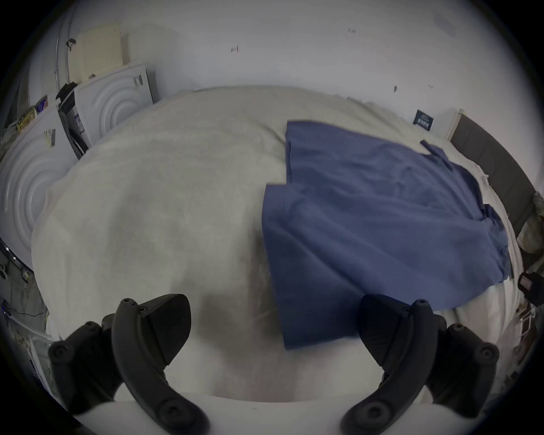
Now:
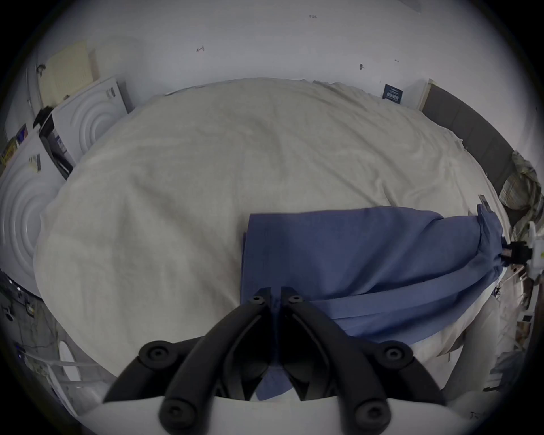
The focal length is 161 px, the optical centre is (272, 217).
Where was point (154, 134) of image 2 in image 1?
[173, 127]
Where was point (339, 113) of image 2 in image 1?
[376, 134]
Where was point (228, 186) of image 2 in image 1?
[249, 207]
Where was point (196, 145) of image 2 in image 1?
[216, 147]
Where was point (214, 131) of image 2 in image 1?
[239, 134]
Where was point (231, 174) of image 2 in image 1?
[254, 191]
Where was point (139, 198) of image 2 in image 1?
[139, 201]
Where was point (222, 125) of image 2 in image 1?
[250, 129]
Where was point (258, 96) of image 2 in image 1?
[291, 104]
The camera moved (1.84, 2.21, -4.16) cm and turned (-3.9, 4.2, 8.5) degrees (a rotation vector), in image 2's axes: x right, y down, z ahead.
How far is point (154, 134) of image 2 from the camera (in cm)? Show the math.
In image 1: (173, 127)
Lens distortion: too large to triangulate
Estimated depth ≈ 28.8 cm
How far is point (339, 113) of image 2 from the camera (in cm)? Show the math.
In image 1: (376, 134)
Lens distortion: too large to triangulate
Estimated depth ≈ 35.0 cm
